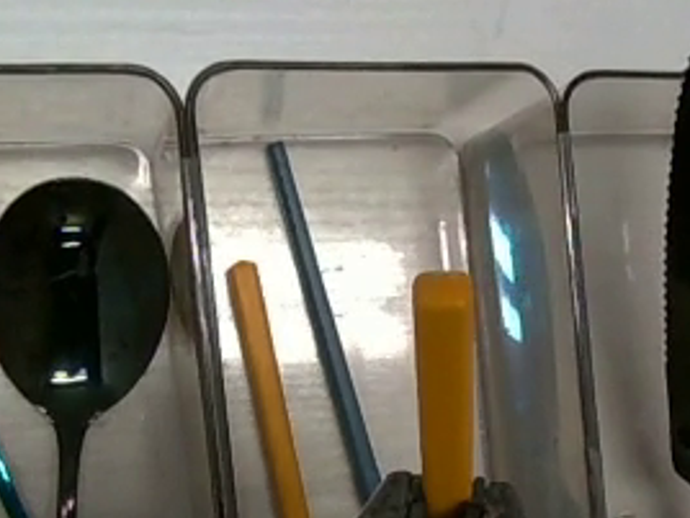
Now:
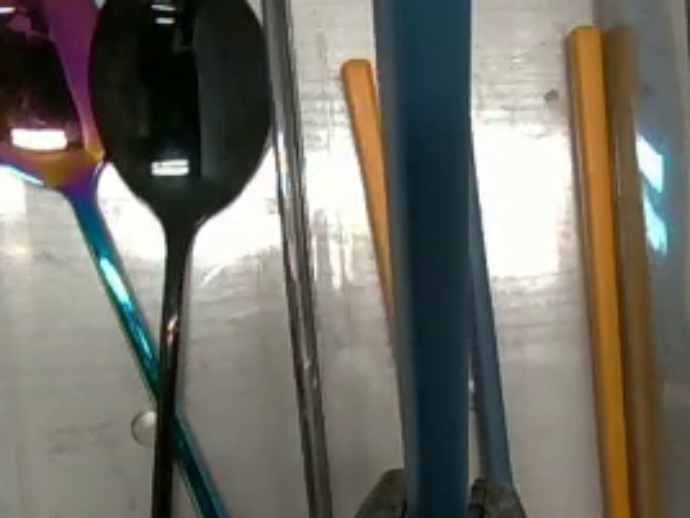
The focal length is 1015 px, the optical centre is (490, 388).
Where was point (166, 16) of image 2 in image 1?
[72, 239]
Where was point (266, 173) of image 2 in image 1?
[160, 365]
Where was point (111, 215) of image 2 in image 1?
[0, 417]
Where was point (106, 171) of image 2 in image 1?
out of view
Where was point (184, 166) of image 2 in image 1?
[83, 374]
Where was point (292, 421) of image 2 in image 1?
out of view
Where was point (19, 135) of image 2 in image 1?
out of view
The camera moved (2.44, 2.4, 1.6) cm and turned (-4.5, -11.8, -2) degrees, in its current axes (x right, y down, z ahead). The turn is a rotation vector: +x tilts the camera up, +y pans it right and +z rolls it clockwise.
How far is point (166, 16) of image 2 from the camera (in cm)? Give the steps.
In image 1: (72, 239)
Lens distortion: small
With the camera's turn undone = (72, 239) rotated by (4.5, 11.8, 2) degrees = (303, 157)
Disparity in y = 157 - 16 = 141 px
Pixels from centre = 157 - 388 = -231 px
Depth = (focal length · move down - pixels from centre · move ahead) / disparity = (1015 · 2.4 - (-231) · 1.6) / 141 = (2436 - (-369.6)) / 141 = 2805.6 / 141 = 19.9 cm
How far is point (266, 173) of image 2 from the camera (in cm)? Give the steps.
In image 1: (160, 365)
Lens distortion: small
With the camera's turn undone = (160, 365) rotated by (4.5, 11.8, 2) degrees = (381, 280)
Disparity in x = 381 - 266 = 115 px
Pixels from centre = 381 - 490 = -109 px
Depth = (focal length · move right - pixels from centre · move ahead) / disparity = (1015 · 2.44 - (-109) · 1.6) / 115 = (2476.6 - (-174.4)) / 115 = 2651 / 115 = 23.1 cm
